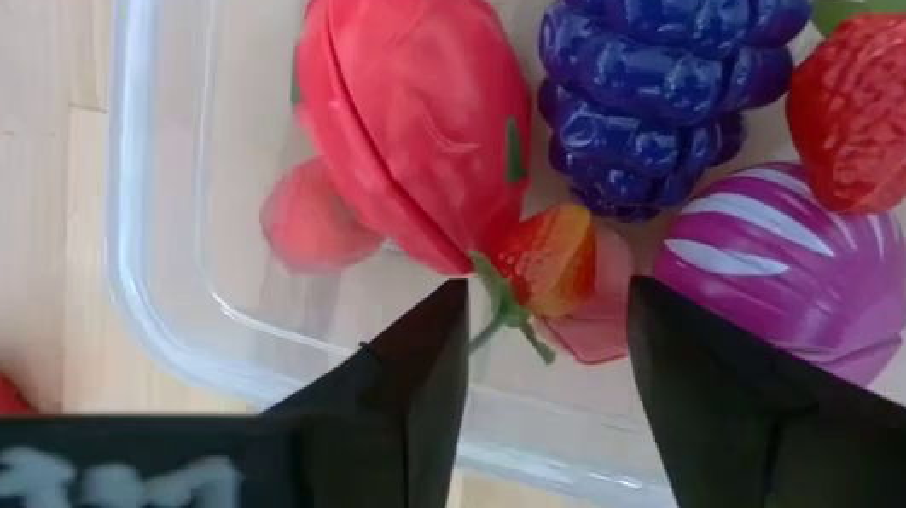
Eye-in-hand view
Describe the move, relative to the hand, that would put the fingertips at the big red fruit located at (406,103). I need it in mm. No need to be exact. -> left: 27mm, up: 38mm, forward: 7mm
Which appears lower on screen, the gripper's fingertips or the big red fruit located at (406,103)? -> the gripper's fingertips
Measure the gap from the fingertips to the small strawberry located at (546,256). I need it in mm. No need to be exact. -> roughly 9mm
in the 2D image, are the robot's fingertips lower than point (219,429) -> no
